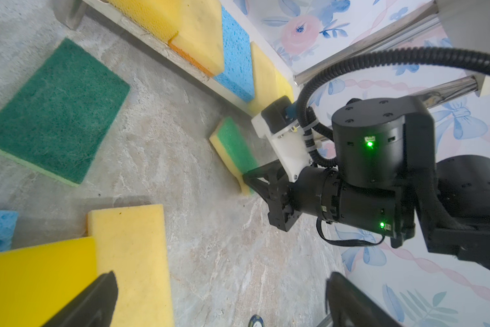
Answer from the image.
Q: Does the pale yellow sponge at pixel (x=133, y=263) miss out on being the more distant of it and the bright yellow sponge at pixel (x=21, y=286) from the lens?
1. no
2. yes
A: 1.
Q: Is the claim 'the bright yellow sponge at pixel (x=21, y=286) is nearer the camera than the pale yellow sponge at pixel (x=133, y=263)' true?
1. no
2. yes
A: 2.
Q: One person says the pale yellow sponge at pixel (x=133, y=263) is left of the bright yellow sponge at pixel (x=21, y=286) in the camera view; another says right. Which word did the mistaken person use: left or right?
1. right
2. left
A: 2.
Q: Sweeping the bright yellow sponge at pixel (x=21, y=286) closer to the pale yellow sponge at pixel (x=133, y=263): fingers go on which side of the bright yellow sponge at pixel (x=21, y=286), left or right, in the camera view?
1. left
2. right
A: 1.
